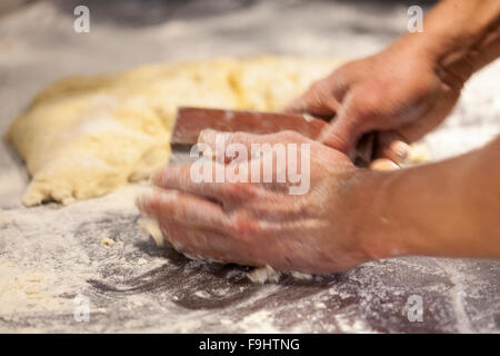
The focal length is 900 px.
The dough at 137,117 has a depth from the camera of 0.761m.
